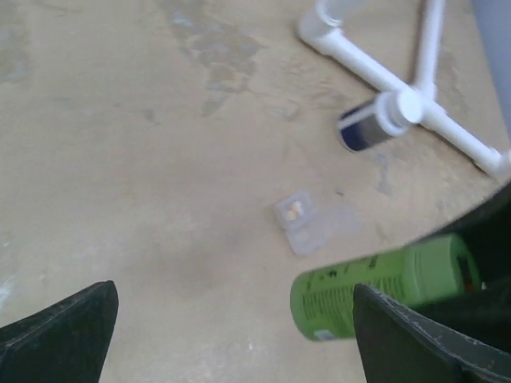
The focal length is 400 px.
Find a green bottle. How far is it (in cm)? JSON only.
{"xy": [424, 273], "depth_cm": 20.9}
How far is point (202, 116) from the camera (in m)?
0.387
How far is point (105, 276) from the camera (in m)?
0.320
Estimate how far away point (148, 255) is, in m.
0.340
